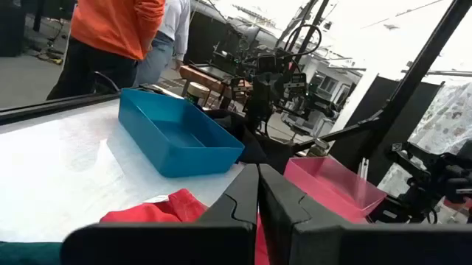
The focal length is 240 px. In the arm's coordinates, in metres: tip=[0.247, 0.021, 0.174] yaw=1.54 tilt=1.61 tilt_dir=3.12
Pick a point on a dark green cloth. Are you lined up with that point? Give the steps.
Dark green cloth: pixel (18, 253)
Going straight down, the gripper lands: below the image
Error right in the image ~ -0.142 m
Error up in the image ~ 0.065 m
Image right, in the arm's axes = (cos(yaw), sin(yaw)) = (cos(1.54), sin(1.54)) = (0.031, 1.000)
Image up, in the arm's axes = (-sin(yaw), cos(yaw)) = (-1.000, 0.031)
Move = error right * image right + error up * image up = -0.142 * (0.031, 1.000) + 0.065 * (-1.000, 0.031) = (-0.069, -0.140) m
Target = tip + move = (0.247, 0.021) + (-0.069, -0.140) = (0.178, -0.119) m
Distance to move = sqrt((-0.069)**2 + (-0.140)**2) = 0.156 m
Lined up (within 0.02 m)? 0.156 >= 0.02, so no
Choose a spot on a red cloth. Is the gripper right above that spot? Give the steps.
Red cloth: pixel (182, 209)
Going straight down, the gripper lands: below the image
Error right in the image ~ -0.023 m
Error up in the image ~ 0.170 m
Image right, in the arm's axes = (cos(yaw), sin(yaw)) = (cos(1.54), sin(1.54)) = (0.031, 1.000)
Image up, in the arm's axes = (-sin(yaw), cos(yaw)) = (-1.000, 0.031)
Move = error right * image right + error up * image up = -0.023 * (0.031, 1.000) + 0.170 * (-1.000, 0.031) = (-0.171, -0.018) m
Target = tip + move = (0.247, 0.021) + (-0.171, -0.018) = (0.076, 0.003) m
Distance to move = sqrt((-0.171)**2 + (-0.018)**2) = 0.172 m
Lined up (within 0.02 m)? 0.172 >= 0.02, so no
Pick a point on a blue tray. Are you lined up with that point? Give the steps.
Blue tray: pixel (172, 152)
Going straight down, the gripper lands: below the image
Error right in the image ~ -0.070 m
Error up in the image ~ 0.261 m
Image right, in the arm's axes = (cos(yaw), sin(yaw)) = (cos(1.54), sin(1.54)) = (0.031, 1.000)
Image up, in the arm's axes = (-sin(yaw), cos(yaw)) = (-1.000, 0.031)
Move = error right * image right + error up * image up = -0.070 * (0.031, 1.000) + 0.261 * (-1.000, 0.031) = (-0.263, -0.062) m
Target = tip + move = (0.247, 0.021) + (-0.263, -0.062) = (-0.016, -0.041) m
Distance to move = sqrt((-0.263)**2 + (-0.062)**2) = 0.270 m
Lined up (within 0.02 m)? 0.270 >= 0.02, so no
